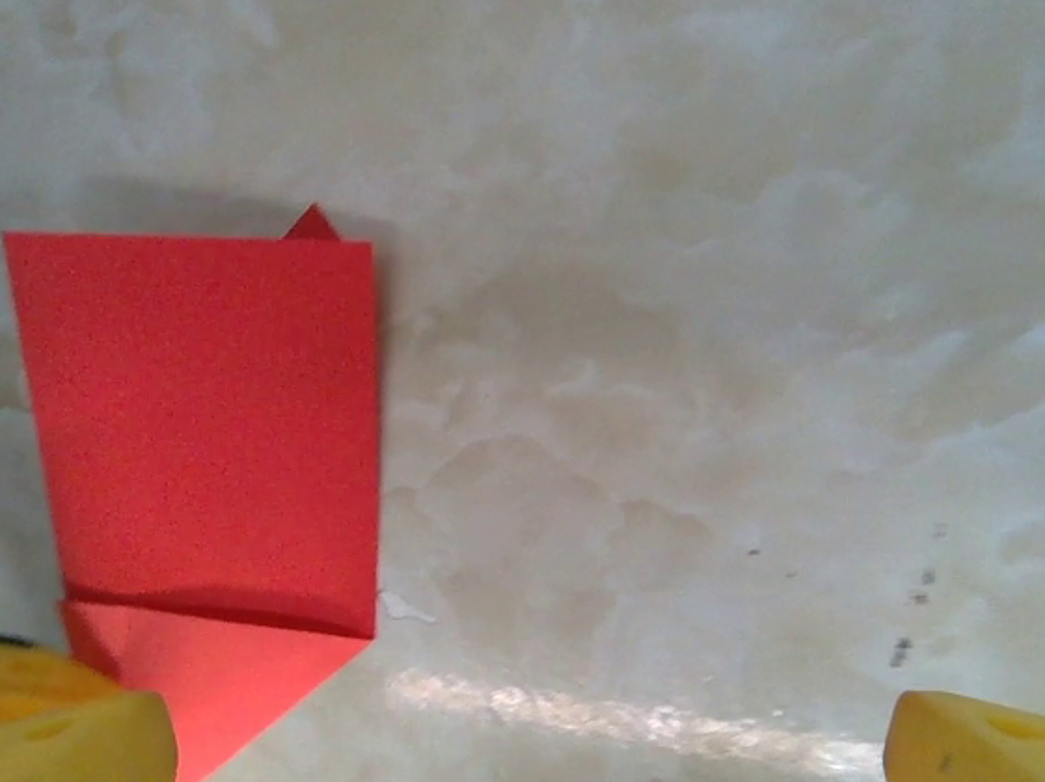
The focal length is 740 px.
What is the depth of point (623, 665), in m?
0.165
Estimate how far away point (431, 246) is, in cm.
16.9
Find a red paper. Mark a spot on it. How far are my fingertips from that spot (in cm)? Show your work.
Where the fingertips would meet: pixel (532, 729), depth ~ 9.3 cm
Red paper: pixel (202, 369), depth ~ 18.7 cm
Ahead = object depth - fingertip depth = 18.7 - 9.3 = 9.4 cm
Right of the fingertips ~ -8.4 cm
Down from the fingertips ~ -5.7 cm
Total distance = sqrt(ahead**2 + right**2 + down**2) = sqrt(9.4**2 + (-8.4)**2 + (-5.7)**2) = 13.8 cm
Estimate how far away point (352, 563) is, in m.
0.188
